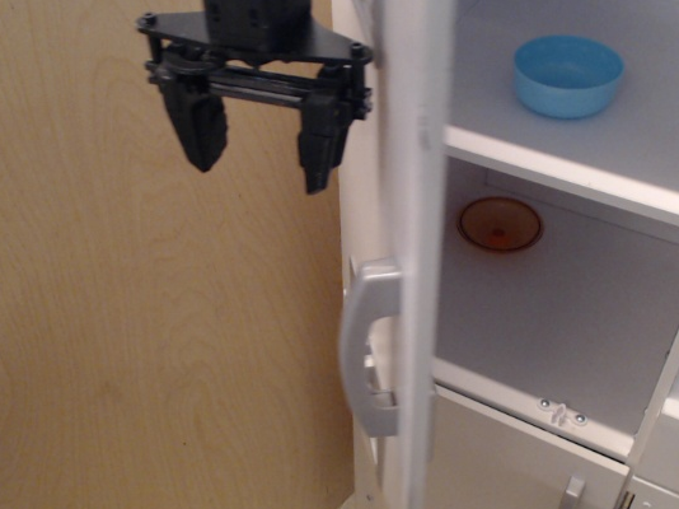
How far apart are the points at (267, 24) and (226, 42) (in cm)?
2.1
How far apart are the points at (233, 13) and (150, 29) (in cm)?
4.6
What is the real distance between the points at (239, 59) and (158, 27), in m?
0.043
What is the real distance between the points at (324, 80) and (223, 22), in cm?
4.6
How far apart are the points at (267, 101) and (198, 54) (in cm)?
4.1
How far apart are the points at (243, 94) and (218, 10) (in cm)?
4.1
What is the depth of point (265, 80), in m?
0.328
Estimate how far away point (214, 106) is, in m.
0.358
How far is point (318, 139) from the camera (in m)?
0.324
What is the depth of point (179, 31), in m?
0.322
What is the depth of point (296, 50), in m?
0.309
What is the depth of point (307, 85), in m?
0.324
